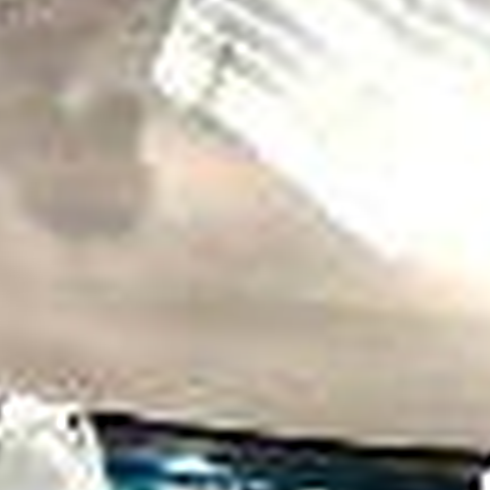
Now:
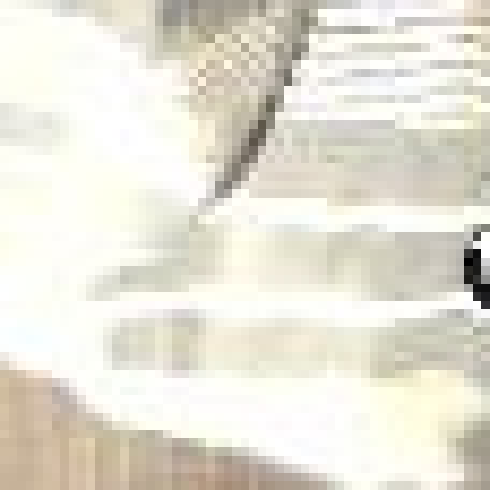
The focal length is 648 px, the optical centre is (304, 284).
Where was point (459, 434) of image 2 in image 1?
out of view
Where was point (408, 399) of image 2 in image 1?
out of view
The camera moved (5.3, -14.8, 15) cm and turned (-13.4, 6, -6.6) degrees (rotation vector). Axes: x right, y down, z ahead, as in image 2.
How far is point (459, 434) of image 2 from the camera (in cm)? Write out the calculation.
Same point in image 1: out of view, so can't triangulate
Estimated depth ≈ 10.3 cm
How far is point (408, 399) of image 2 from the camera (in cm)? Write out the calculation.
Same point in image 1: out of view, so can't triangulate
Estimated depth ≈ 10.4 cm
